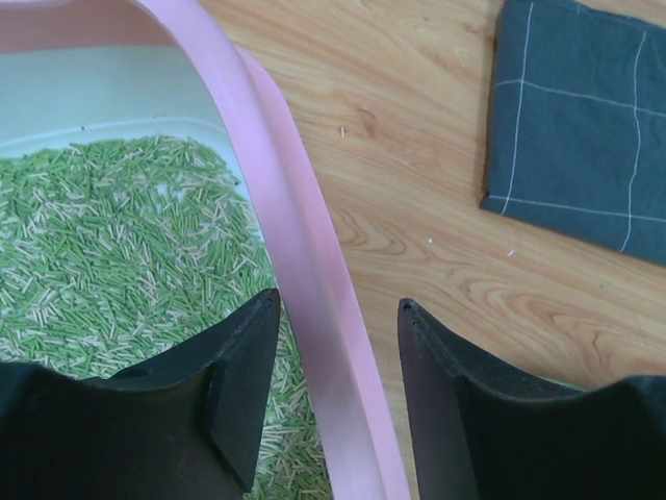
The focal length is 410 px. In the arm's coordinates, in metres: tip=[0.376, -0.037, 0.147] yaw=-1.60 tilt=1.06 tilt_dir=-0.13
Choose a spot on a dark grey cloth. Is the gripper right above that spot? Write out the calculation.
Dark grey cloth: pixel (577, 145)
Where the gripper would land: (307, 314)
Offset right in the image ~ 0.193 m
Offset up in the image ~ 0.128 m
Image right, in the arm's axes = (cos(yaw), sin(yaw)) = (cos(-1.60), sin(-1.60)) = (-0.029, -1.000)
Image up, in the arm's axes = (-sin(yaw), cos(yaw)) = (1.000, -0.029)
Move = offset right * image right + offset up * image up = 0.193 * (-0.029, -1.000) + 0.128 * (1.000, -0.029) = (0.122, -0.197) m
Goal = tip + move = (0.376, -0.037) + (0.122, -0.197) = (0.498, -0.234) m
Length of the move = sqrt(0.122**2 + (-0.197)**2) = 0.232 m
Lined up (within 0.02 m)? 0.232 >= 0.02, so no
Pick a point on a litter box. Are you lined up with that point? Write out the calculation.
Litter box: pixel (96, 70)
Where the gripper would land: (307, 314)
Offset right in the image ~ -0.125 m
Offset up in the image ~ 0.126 m
Image right, in the arm's axes = (cos(yaw), sin(yaw)) = (cos(-1.60), sin(-1.60)) = (-0.029, -1.000)
Image up, in the arm's axes = (-sin(yaw), cos(yaw)) = (1.000, -0.029)
Move = offset right * image right + offset up * image up = -0.125 * (-0.029, -1.000) + 0.126 * (1.000, -0.029) = (0.130, 0.121) m
Goal = tip + move = (0.376, -0.037) + (0.130, 0.121) = (0.506, 0.084) m
Length of the move = sqrt(0.130**2 + 0.121**2) = 0.178 m
Lined up (within 0.02 m)? 0.178 >= 0.02, so no
